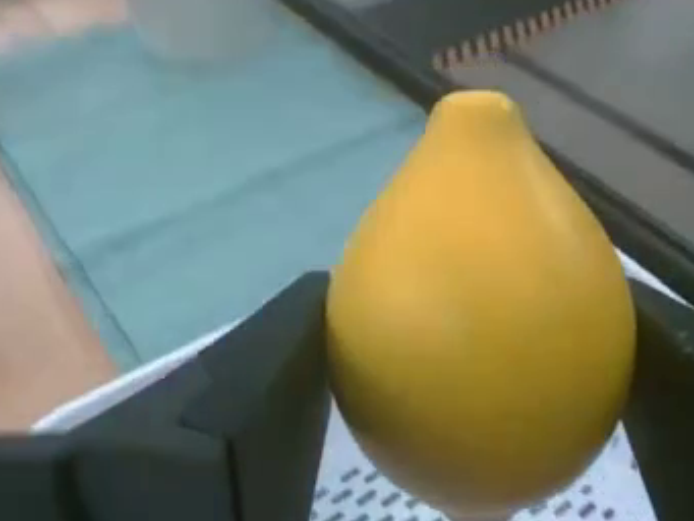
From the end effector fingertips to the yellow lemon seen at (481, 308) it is 29 mm.
